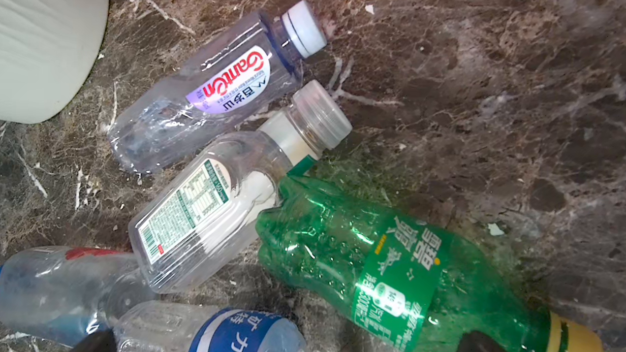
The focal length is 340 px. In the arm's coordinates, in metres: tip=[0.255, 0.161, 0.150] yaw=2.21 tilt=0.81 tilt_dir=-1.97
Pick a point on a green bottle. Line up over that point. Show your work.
Green bottle: pixel (396, 287)
Going straight down, the gripper lands at: (358, 300)
Gap right in the picture ≈ 0.018 m
Gap up in the picture ≈ 0.007 m
Picture right, in the arm's axes = (cos(yaw), sin(yaw)) = (cos(2.21), sin(2.21)) = (-0.597, 0.803)
Picture up, in the arm's axes = (-sin(yaw), cos(yaw)) = (-0.803, -0.597)
Move = gap right × picture right + gap up × picture up = 0.018 × (-0.597, 0.803) + 0.007 × (-0.803, -0.597) = (-0.016, 0.010) m
Goal = tip + move = (0.255, 0.161) + (-0.016, 0.010) = (0.239, 0.171) m
Length of the move = √((-0.016)² + 0.010²) = 0.019 m
Already lined up (within 0.02 m)? 0.019 < 0.02, so yes
